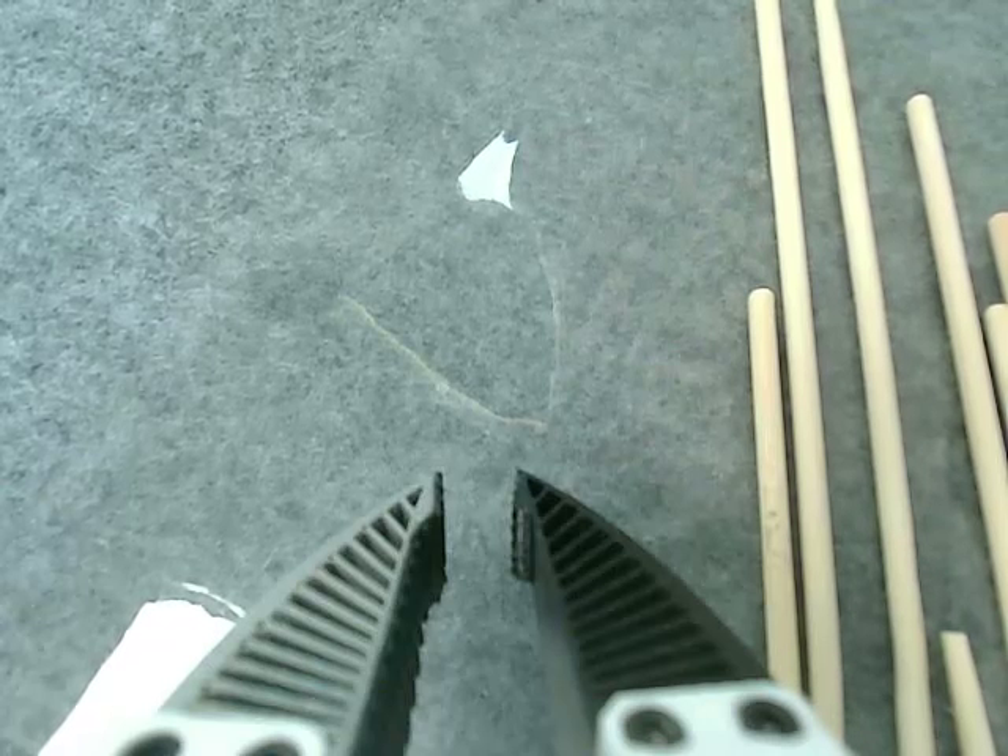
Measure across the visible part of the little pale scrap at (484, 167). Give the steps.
True size ≈ 1.1 cm
Edges: (466, 166), (512, 170)
Size in pixels = √((512 − 466)² + (170 − 166)²) = 46 px
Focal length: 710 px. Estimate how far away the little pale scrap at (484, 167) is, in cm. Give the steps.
Depth = focal length × true size / size in pixels = 710 × 1.1 / 46 = 17.0 cm
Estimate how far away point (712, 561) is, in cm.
15.1
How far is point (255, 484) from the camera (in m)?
0.159
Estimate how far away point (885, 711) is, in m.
0.141
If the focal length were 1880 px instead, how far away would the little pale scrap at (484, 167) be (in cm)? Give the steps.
Depth = focal length × true size / size in pixels = 1880 × 1.1 / 46 = 45.0 cm
